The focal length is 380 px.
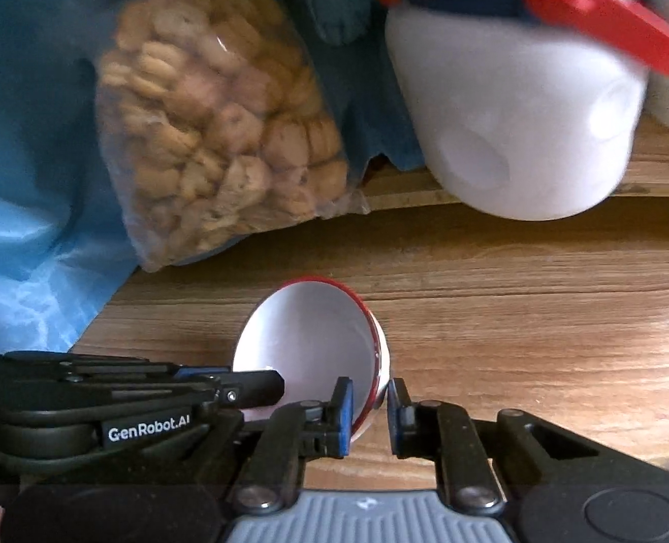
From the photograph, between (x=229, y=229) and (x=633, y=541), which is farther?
(x=229, y=229)

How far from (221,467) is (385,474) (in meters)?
0.152

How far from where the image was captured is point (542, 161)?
0.399 feet

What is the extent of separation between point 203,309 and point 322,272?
0.115 m

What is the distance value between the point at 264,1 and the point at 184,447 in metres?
0.202

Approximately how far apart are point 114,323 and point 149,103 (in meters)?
0.295

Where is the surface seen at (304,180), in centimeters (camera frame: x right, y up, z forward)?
(-1.6, 4.5, 18.4)

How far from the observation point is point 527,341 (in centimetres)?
19.7

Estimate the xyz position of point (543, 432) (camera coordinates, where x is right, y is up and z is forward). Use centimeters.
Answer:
(4.9, -3.8, 7.3)

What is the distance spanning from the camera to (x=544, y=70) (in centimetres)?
9.1

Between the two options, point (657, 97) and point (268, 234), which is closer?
point (657, 97)

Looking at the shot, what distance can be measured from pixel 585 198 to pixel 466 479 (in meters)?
0.137

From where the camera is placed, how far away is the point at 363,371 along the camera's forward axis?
15.4cm

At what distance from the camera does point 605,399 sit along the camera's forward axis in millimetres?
159

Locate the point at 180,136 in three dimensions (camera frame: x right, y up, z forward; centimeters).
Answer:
(-7.7, 6.7, 16.7)

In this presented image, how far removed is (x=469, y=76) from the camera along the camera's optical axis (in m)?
0.110

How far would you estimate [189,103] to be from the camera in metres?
0.158

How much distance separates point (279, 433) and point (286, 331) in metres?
0.105

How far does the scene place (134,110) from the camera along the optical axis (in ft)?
0.525

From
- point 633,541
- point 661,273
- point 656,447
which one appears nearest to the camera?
point 633,541

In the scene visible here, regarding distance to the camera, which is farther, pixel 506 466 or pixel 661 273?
pixel 661 273

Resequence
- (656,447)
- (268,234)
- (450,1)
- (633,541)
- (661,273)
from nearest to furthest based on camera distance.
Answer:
1. (633,541)
2. (450,1)
3. (656,447)
4. (661,273)
5. (268,234)

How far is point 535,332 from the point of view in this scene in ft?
0.648
